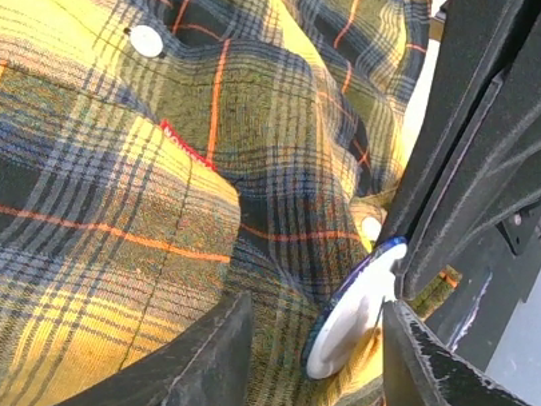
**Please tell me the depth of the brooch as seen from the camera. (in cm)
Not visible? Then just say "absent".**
About 13.6 cm

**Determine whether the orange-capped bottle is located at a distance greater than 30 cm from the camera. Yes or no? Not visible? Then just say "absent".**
absent

